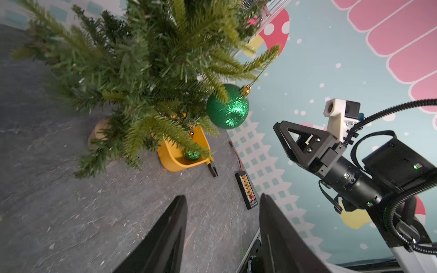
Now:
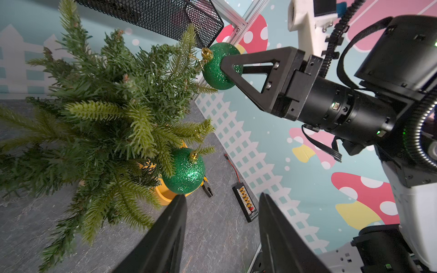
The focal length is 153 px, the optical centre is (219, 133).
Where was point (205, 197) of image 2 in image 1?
[210, 176]
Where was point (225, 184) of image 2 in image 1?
[228, 169]
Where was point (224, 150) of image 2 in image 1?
[229, 137]
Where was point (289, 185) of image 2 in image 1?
[291, 179]
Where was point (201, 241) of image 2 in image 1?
[204, 216]
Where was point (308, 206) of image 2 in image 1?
[307, 201]
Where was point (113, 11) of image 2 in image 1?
out of view
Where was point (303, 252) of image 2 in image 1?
on the gripper
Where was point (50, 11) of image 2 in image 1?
out of view
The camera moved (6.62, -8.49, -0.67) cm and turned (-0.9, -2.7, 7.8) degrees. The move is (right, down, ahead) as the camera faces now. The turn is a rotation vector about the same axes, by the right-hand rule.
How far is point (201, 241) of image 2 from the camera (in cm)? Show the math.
Same point in image 1: (204, 216)
Lens distortion: small, but non-square pixels can throw off triangulation
Depth by eye ≈ 48.1 cm
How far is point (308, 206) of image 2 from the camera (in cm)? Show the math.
Same point in image 1: (307, 201)
Lens distortion: small
Corrected for the turn = (307, 201) rotated by (0.9, 2.7, -7.8) degrees = (325, 187)
Shift in y = 187 − 206 = -19 px
Pixels from centre = 187 − 133 = 54 px
Depth = (focal length × move down − pixels from centre × move ahead) / shift = (153 × (-8.49) − 54 × (-0.67)) / (-19) = (-1298.97 − (-36.18)) / (-19) = -1262.79 / (-19) = 66.5 cm
